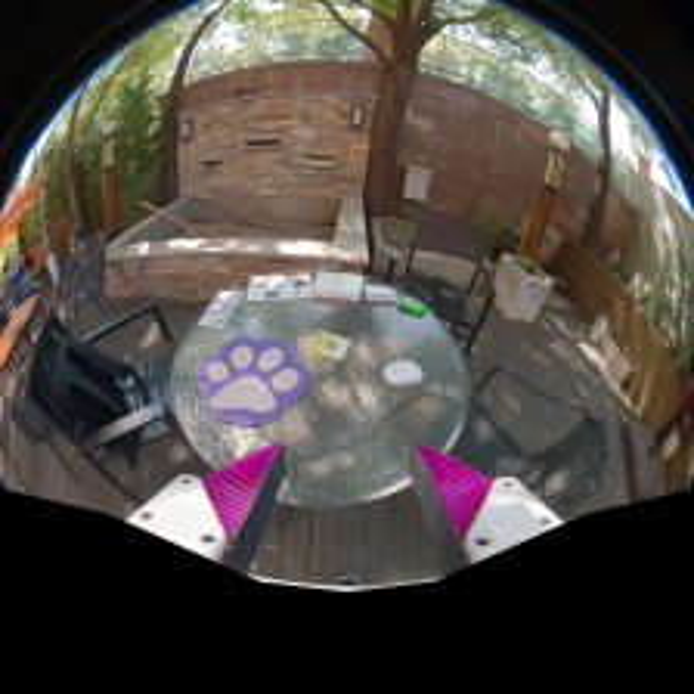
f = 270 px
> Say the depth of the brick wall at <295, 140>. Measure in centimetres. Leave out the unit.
249.8
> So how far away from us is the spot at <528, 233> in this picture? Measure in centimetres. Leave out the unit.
225.6
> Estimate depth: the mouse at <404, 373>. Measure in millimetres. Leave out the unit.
625
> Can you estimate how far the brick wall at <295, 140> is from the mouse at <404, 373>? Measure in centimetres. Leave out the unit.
322.4
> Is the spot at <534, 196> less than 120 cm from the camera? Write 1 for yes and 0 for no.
0
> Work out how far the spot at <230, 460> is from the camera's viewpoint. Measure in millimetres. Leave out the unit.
455
